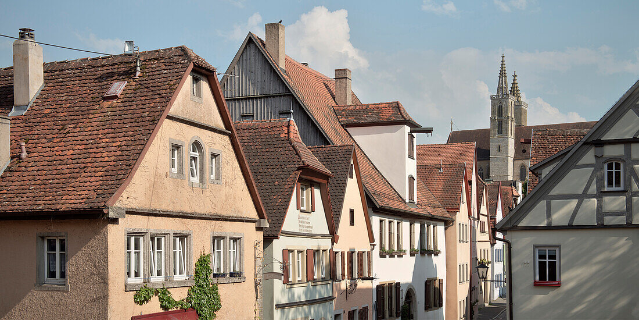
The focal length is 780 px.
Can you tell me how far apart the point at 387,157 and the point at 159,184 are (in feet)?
62.2

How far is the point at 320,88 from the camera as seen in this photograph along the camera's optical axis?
3534 centimetres

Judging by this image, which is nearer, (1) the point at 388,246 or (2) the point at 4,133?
(2) the point at 4,133

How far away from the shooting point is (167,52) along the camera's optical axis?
18.3 metres

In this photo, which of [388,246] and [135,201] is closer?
[135,201]

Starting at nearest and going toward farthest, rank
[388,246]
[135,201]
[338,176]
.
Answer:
[135,201] < [338,176] < [388,246]

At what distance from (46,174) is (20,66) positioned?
3821mm

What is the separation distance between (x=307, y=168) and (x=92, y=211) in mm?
8909

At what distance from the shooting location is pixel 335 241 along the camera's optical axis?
25.2 metres

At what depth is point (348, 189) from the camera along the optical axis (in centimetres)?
2662

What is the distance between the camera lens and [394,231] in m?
32.5

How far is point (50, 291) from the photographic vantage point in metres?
15.0

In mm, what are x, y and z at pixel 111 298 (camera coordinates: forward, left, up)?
(14625, 3924, -2599)

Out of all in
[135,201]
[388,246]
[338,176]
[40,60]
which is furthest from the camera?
[388,246]

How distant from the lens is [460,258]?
43062 millimetres

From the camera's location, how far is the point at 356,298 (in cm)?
2752

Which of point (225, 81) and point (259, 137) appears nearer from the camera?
point (259, 137)

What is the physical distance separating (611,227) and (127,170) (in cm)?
1379

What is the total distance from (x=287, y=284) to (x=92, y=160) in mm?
8130

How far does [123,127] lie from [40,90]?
3.44 m

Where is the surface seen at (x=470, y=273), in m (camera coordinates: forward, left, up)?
(46.56, -9.04, -6.78)

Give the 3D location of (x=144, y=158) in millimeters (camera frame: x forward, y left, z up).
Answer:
(15984, 3595, 30)

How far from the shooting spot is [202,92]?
18594 mm
